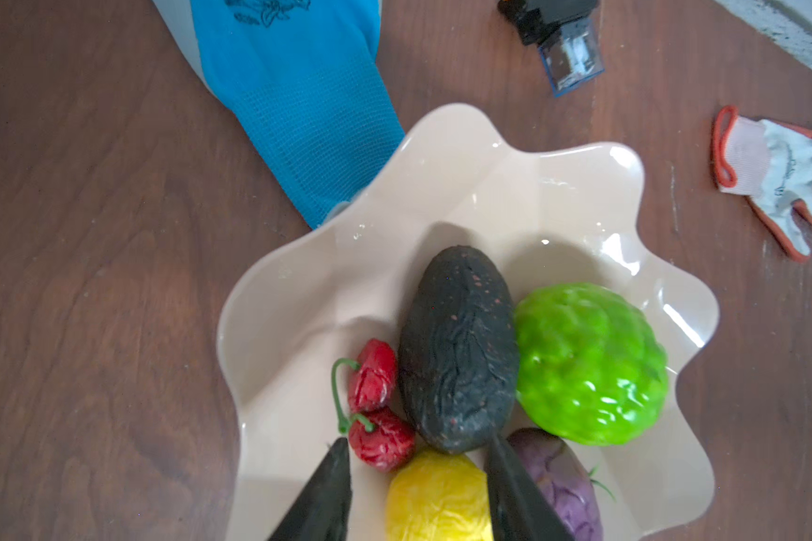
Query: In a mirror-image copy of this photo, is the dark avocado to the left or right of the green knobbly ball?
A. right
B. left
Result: A.
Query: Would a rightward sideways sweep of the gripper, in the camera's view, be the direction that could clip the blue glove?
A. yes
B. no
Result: B.
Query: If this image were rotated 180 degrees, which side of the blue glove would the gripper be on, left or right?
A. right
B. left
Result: B.
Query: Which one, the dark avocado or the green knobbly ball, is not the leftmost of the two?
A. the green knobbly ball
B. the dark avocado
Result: A.
